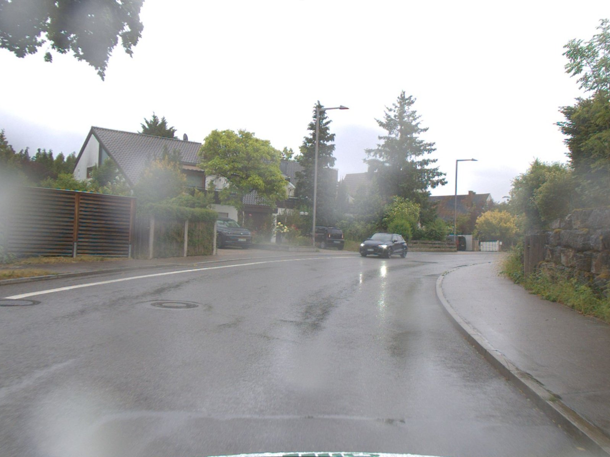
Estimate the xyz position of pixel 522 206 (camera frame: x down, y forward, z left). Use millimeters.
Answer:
(-661, 19530, -6884)

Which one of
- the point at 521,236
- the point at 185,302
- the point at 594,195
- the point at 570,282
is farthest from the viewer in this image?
the point at 521,236

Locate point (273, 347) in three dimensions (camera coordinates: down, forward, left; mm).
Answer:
(1397, 7566, 388)

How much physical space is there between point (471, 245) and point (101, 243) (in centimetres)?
5719

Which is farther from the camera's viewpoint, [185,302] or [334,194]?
[334,194]

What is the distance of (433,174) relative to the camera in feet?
191

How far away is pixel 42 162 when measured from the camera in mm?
52726

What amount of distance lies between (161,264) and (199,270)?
198 cm

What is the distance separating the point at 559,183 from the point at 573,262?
6862 mm

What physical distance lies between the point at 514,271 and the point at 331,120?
33672 millimetres

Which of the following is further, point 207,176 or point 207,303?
point 207,176

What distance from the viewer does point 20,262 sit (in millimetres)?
17044

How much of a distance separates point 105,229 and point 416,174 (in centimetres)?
4071

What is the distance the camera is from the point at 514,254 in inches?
779

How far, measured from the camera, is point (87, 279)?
14430 millimetres

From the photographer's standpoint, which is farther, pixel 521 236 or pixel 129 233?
pixel 521 236

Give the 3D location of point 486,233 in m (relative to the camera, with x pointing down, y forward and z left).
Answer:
(0.50, 70.79, -20.77)

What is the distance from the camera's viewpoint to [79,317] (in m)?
9.14

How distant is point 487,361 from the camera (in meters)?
7.23

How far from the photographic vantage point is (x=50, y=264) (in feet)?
55.6

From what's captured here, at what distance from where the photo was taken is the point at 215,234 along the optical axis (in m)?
27.4

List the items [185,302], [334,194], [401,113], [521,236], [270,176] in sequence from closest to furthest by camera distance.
1. [185,302]
2. [521,236]
3. [270,176]
4. [334,194]
5. [401,113]

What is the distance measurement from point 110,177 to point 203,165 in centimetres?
582
